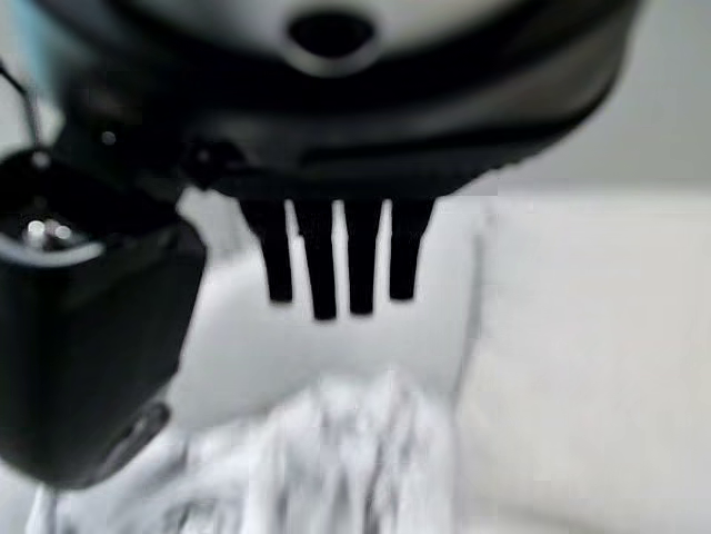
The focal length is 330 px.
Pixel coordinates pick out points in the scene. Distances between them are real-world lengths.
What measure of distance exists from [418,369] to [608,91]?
474 mm

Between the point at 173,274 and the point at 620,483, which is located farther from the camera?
the point at 620,483

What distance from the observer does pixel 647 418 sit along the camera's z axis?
0.266 m

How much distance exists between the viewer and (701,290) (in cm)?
27.9

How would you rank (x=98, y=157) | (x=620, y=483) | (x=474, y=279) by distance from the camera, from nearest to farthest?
(x=98, y=157) < (x=620, y=483) < (x=474, y=279)

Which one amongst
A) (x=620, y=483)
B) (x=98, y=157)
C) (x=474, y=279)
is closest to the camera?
(x=98, y=157)

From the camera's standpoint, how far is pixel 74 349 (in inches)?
2.37

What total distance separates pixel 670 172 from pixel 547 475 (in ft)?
1.423

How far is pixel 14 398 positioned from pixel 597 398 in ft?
1.205

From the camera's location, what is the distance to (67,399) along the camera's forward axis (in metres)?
0.070

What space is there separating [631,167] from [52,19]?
620mm

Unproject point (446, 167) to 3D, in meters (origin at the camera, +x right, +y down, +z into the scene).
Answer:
(0.018, -0.022, 0.066)

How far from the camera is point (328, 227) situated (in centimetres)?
9.8

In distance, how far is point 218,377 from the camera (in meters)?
0.397

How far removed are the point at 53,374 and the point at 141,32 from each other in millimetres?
62

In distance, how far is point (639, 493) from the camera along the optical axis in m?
0.258

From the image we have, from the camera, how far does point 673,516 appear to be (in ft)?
0.792

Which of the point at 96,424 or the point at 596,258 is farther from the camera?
the point at 596,258

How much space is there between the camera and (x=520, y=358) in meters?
0.353

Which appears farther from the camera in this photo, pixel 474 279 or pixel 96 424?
pixel 474 279

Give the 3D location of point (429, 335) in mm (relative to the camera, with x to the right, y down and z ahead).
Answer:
(111, 86, 498)

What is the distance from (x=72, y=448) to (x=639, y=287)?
393mm

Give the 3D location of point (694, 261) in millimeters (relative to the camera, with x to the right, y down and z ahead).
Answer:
(296, -13, 289)
